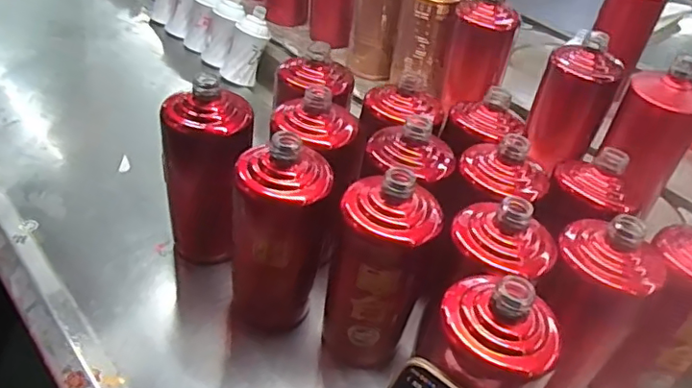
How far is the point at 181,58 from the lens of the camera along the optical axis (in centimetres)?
93.3

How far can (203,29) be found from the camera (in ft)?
3.00

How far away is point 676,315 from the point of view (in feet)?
1.47

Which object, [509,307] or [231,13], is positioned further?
[231,13]

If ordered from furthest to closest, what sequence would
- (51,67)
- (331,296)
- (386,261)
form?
1. (51,67)
2. (331,296)
3. (386,261)

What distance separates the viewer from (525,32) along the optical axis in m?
1.06

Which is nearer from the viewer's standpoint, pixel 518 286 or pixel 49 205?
pixel 518 286

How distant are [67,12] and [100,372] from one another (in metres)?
0.83

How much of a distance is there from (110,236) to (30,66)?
626 millimetres

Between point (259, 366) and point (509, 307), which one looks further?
point (259, 366)

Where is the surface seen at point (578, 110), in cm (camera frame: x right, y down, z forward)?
(26.6, -9.5, 65.3)

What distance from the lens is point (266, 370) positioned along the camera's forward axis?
0.52 meters

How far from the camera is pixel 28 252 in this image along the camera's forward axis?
575 millimetres

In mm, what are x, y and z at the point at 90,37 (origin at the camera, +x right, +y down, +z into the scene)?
(-510, -312, 1138)

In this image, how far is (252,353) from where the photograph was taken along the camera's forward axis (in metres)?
0.52

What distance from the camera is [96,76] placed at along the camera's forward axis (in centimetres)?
120.7

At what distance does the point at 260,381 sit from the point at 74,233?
0.27 m

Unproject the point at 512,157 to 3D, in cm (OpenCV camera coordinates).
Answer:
(14.8, -3.3, 50.5)

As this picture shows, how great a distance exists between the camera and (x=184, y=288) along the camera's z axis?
1.886 ft

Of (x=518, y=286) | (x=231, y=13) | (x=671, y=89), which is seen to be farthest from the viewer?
(x=231, y=13)

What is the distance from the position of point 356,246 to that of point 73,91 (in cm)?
96.8

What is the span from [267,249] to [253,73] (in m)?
0.48

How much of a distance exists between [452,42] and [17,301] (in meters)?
0.57
